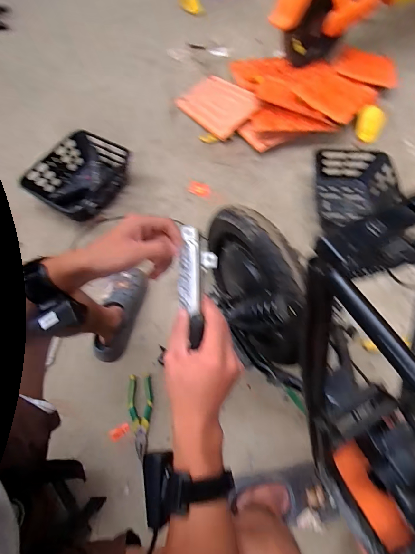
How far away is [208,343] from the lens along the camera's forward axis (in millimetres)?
317

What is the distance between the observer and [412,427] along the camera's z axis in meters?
0.486

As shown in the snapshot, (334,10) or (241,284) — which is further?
(334,10)

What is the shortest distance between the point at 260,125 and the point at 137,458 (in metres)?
1.202

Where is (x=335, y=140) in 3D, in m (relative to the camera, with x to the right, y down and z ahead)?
(0.492, -0.523, 1.155)

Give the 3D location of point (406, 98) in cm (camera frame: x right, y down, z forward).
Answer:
(82.2, -73.7, 123.9)

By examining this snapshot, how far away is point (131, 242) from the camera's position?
1.178ft

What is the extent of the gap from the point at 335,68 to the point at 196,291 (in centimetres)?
158.3

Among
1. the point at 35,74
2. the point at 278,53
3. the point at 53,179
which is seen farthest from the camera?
the point at 278,53

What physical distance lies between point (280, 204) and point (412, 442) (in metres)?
0.861

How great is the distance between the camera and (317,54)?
138.8 centimetres

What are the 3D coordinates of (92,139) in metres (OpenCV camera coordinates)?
(-0.422, -0.505, 1.105)

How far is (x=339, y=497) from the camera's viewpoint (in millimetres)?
475

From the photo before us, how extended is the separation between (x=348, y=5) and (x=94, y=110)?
44.42 inches

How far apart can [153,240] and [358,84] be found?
4.734 ft

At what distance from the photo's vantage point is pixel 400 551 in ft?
1.436

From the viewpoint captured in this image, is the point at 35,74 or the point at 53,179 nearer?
the point at 53,179

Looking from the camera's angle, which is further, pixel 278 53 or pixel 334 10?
pixel 278 53

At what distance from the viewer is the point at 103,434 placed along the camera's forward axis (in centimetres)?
74.3

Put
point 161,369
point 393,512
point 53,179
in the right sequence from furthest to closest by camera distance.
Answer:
point 53,179, point 161,369, point 393,512

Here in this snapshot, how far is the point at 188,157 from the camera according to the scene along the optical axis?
47.87 inches

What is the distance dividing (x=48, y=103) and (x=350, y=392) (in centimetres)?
151.8

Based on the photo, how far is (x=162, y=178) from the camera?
1121 millimetres
